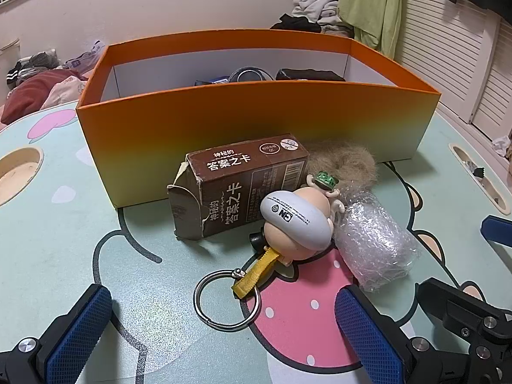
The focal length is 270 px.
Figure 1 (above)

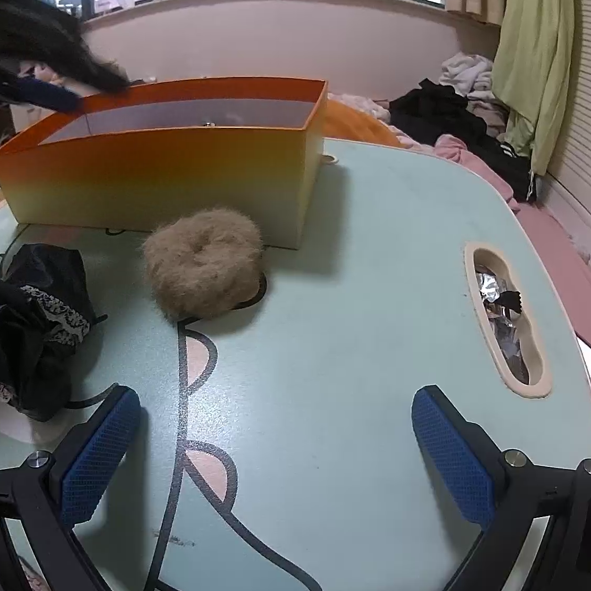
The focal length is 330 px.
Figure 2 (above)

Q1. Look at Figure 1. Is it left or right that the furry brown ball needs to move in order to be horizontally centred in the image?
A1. left

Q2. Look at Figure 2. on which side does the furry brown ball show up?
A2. left

